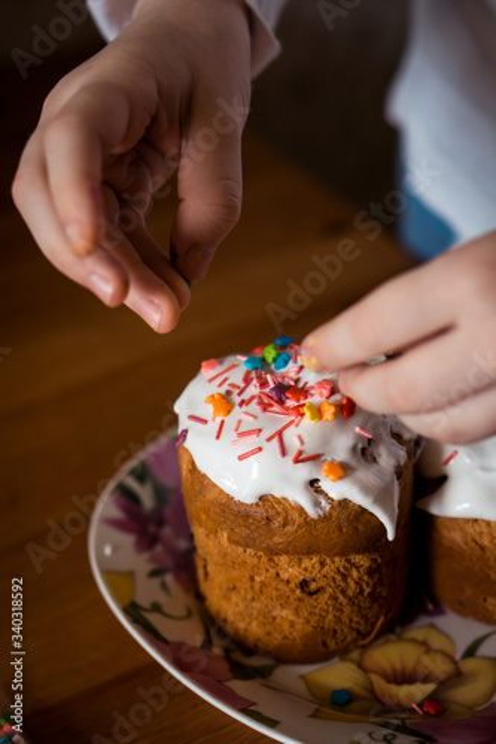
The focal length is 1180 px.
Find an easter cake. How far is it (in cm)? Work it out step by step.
Pixel: (292, 503)
Edges: (250, 354), (337, 652)
Size in pixels = √((337 − 250)² + (652 − 354)²) = 310 px
Real size ≈ 10.1 cm
Depth = focal length × real size ÷ size in pixels = 1180 × 10.1 ÷ 310 = 38.4 cm
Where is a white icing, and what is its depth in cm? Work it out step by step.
Pixel: (282, 469)
Edges: (177, 412), (398, 484)
Size in pixels = √((398 − 177)² + (484 − 412)²) = 232 px
Real size ≈ 7.3 cm
Depth = focal length × real size ÷ size in pixels = 1180 × 7.3 ÷ 232 = 37.1 cm
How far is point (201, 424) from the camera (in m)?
0.39
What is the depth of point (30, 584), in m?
0.42
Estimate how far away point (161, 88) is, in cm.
37.4
